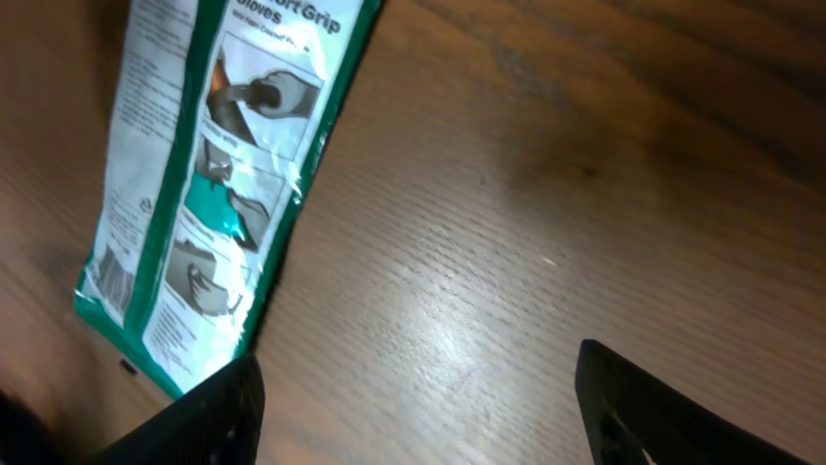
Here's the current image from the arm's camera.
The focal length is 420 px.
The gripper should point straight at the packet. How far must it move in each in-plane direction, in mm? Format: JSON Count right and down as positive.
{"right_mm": -74, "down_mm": -61}

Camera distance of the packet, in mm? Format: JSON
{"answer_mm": 180}

